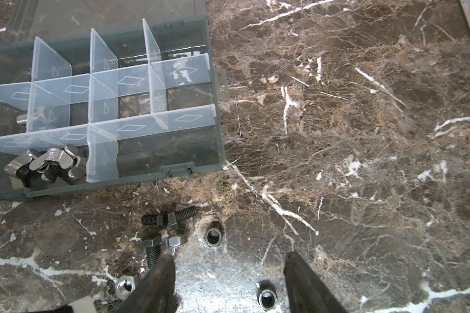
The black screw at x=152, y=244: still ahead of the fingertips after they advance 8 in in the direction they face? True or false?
False.
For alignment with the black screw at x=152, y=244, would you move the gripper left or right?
left
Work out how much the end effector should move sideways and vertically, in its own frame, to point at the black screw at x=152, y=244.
Left 3.6 in / down 3.9 in.
